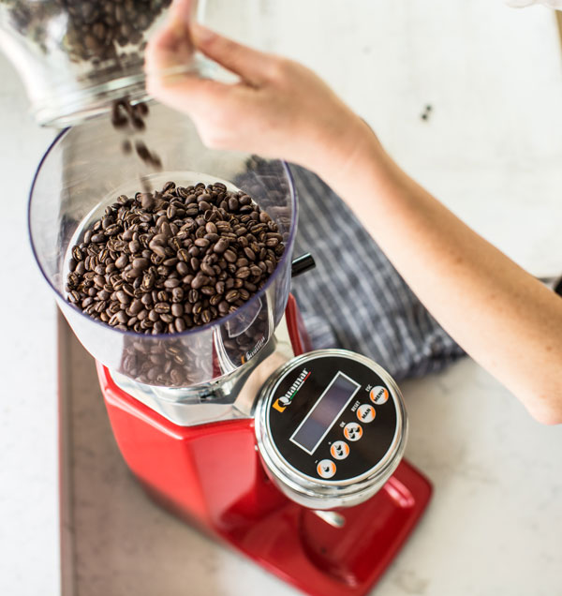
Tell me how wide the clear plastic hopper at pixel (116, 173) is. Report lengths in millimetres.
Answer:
approx. 193 mm
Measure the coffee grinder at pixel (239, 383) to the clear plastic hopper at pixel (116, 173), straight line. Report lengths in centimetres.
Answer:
approx. 18.7 cm
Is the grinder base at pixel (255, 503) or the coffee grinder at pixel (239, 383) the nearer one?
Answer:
the coffee grinder
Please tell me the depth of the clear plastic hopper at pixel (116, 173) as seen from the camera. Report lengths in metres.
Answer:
approx. 0.719 m
